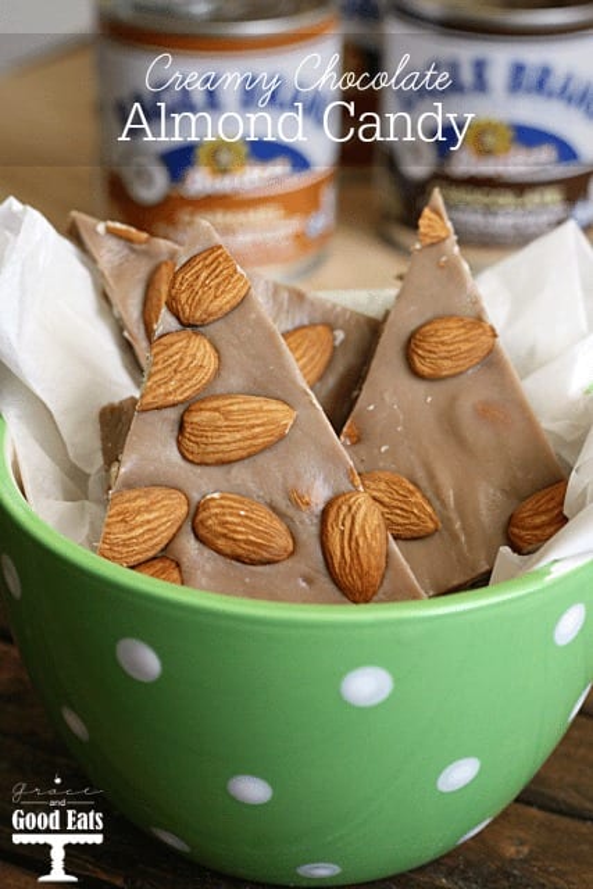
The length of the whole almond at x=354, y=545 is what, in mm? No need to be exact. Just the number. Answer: 23
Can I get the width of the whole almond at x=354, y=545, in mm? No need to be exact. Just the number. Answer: 13
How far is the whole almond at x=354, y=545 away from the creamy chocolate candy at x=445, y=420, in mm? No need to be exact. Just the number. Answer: 48
